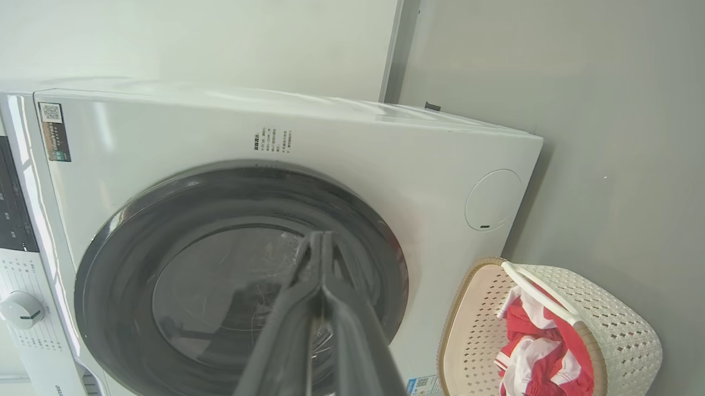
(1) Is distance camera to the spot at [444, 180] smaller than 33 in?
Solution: Yes
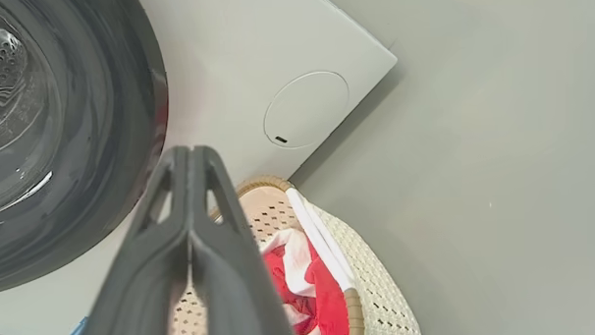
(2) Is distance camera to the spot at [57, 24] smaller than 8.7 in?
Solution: No
